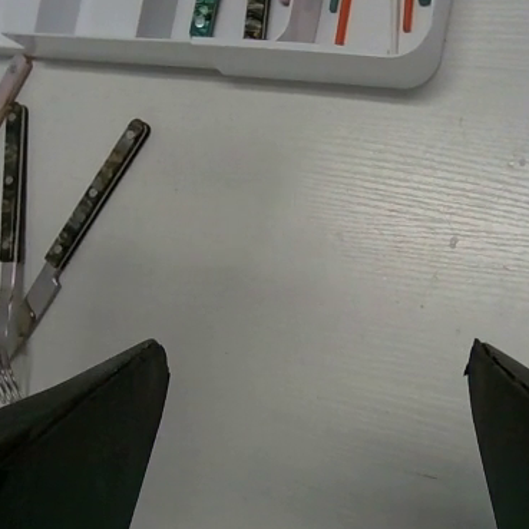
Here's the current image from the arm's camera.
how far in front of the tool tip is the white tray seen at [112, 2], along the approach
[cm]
31.1 cm

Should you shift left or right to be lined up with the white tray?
left

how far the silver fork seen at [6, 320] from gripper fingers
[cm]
33.2 cm

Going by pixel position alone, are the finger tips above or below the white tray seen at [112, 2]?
below

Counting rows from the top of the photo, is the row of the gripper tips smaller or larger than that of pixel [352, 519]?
smaller

